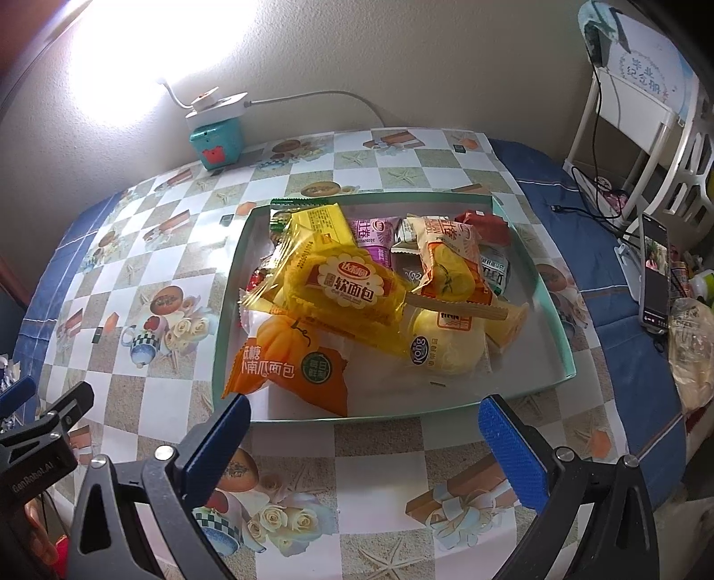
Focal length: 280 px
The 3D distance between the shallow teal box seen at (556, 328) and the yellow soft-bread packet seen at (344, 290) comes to 19.3 centimetres.
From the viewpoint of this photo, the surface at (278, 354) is 17.3 centimetres away.
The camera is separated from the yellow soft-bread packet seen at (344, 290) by 16.7 centimetres.
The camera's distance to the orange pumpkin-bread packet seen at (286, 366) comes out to 17.1 centimetres.
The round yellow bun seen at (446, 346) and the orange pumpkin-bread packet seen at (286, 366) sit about 11.0 centimetres from each other.
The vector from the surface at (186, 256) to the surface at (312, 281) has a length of 24.2 centimetres.
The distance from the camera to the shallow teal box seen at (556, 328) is 20.4 centimetres.
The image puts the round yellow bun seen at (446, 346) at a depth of 18.5 centimetres.
